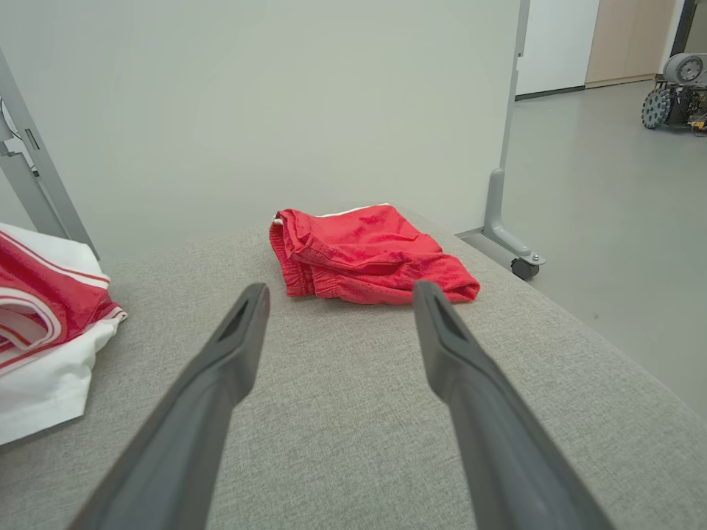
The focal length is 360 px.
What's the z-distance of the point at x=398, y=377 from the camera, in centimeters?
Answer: It's roughly 24.7 centimeters from the lens.
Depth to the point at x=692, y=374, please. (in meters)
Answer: About 0.802 meters.
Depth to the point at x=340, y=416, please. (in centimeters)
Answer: Looks like 22.4 centimeters.
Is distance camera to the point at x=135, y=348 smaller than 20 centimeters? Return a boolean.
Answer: False
